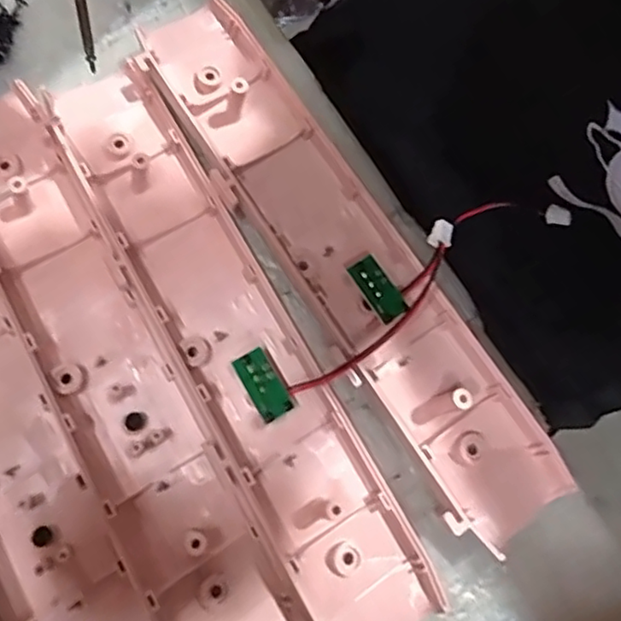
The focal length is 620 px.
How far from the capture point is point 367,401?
28.0cm

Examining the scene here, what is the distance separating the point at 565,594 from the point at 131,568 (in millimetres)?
178

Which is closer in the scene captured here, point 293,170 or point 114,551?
point 114,551

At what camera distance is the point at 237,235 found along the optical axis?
27.3 centimetres

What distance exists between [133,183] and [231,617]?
19.0 centimetres

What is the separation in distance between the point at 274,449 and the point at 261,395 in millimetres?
30

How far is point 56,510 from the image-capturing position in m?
0.263

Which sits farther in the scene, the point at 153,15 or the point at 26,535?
the point at 153,15

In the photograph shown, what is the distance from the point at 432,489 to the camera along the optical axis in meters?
0.278

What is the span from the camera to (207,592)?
0.846 ft

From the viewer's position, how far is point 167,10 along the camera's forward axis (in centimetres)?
30.1

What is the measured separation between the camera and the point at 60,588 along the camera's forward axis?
10.19 inches

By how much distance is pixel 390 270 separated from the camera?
11.24 inches

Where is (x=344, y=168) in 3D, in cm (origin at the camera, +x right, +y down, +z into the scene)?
(1.6, -6.7, 28.2)

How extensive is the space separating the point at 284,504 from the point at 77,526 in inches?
3.39

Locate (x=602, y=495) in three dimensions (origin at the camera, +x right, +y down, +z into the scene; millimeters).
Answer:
(490, 307, 1104)

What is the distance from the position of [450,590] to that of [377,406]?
7.9cm

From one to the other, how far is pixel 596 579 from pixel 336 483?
0.376 ft

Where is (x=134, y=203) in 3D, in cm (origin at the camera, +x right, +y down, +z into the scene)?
(-8.3, -5.1, 28.3)

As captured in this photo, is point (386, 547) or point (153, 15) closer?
point (386, 547)

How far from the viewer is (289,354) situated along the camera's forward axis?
0.275 metres
